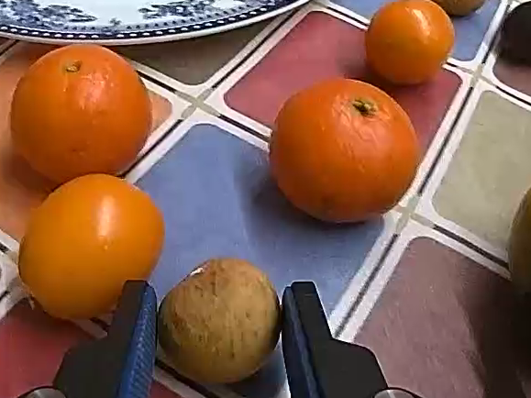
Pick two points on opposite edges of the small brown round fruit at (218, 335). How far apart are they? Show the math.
Actual size ≈ 2.7 cm
Endpoints: (218, 259), (218, 382)
Size in the image = 382 − 259 = 123 px
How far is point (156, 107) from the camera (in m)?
0.182
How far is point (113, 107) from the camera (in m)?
0.146
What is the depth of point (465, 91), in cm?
19.5
